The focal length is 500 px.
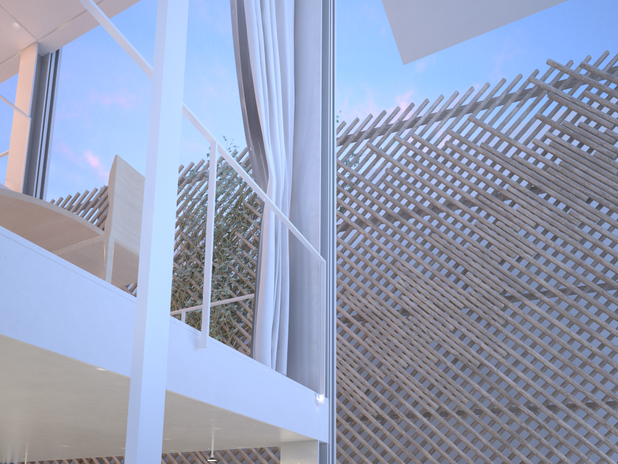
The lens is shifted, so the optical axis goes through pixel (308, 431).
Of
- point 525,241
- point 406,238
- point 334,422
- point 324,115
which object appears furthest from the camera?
point 406,238

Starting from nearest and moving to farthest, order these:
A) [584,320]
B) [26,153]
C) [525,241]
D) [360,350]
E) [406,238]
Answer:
[26,153] < [525,241] < [406,238] < [584,320] < [360,350]

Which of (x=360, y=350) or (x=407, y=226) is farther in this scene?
(x=360, y=350)

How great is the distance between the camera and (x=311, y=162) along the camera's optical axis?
1.92 meters

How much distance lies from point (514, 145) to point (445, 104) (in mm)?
688

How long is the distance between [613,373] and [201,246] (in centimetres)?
332

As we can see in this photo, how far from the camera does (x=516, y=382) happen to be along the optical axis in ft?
10.8

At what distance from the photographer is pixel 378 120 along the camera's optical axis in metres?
3.97

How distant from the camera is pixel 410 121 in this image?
387 cm

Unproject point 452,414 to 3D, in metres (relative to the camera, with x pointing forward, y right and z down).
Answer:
(3.33, 0.97, -0.11)

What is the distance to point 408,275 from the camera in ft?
11.8

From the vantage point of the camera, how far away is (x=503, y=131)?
471cm

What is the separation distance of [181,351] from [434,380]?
2.59m

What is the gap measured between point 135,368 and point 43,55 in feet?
12.9

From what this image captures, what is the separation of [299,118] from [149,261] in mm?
2082

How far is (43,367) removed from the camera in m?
0.90

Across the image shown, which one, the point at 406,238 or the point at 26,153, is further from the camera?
the point at 406,238

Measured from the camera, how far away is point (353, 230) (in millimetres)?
5267

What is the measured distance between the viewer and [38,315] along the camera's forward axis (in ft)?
2.61

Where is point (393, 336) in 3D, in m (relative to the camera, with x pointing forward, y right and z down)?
(3.57, 0.61, -0.69)

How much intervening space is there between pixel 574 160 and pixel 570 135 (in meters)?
0.20

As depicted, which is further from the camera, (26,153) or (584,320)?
(584,320)

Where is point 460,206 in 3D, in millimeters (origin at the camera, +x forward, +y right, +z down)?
(3553, 1082, -1608)
